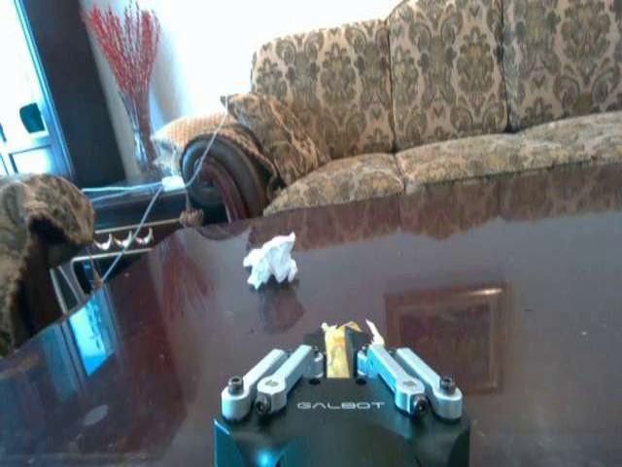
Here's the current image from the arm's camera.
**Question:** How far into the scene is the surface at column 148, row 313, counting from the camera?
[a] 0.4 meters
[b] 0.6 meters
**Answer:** a

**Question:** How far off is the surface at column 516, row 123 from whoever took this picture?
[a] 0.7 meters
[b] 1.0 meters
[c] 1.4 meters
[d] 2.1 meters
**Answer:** c

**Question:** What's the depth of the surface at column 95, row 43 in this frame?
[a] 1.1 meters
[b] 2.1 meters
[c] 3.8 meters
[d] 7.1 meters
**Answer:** b

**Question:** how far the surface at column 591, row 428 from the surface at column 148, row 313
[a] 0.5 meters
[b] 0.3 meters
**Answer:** a

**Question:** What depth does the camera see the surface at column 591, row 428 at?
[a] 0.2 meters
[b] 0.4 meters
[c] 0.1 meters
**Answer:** a

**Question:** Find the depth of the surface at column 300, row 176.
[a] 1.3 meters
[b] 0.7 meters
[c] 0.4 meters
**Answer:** a

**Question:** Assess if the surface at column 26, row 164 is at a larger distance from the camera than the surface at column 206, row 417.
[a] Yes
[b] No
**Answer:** a

